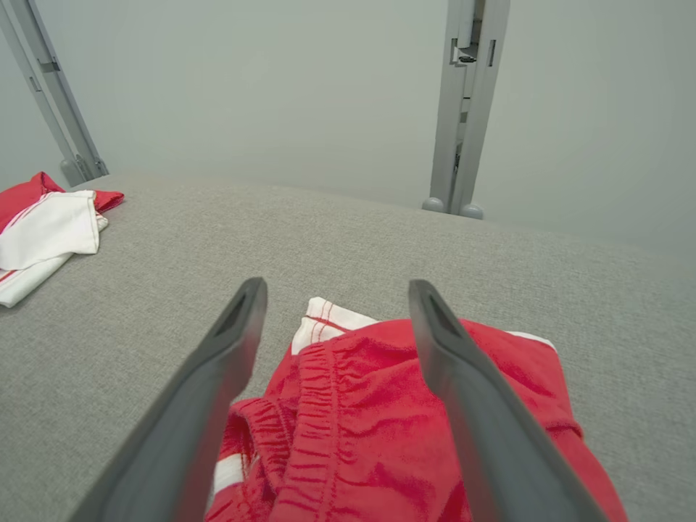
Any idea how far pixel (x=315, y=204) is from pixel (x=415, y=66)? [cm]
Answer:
31.8 cm.
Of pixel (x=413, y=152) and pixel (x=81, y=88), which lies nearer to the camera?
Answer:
Pixel (x=413, y=152).
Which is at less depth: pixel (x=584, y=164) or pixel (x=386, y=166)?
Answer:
Pixel (x=584, y=164).
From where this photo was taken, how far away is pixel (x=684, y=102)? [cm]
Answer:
46.5 cm.
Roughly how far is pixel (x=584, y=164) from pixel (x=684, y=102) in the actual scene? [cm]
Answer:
12.9 cm.
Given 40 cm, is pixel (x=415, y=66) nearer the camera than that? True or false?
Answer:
False.
